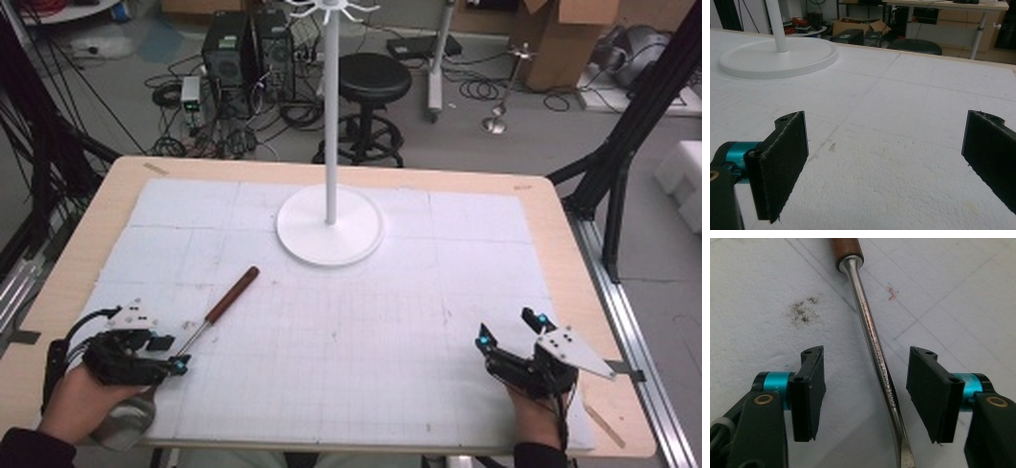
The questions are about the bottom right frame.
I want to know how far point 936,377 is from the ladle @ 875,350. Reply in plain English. approx 0.042 m
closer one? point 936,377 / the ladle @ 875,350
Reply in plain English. Closer: point 936,377
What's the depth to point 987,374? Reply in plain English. Maybe 0.126 m.
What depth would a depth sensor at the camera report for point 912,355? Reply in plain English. Maybe 0.094 m.
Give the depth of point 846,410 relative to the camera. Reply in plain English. I'd estimate 0.108 m.
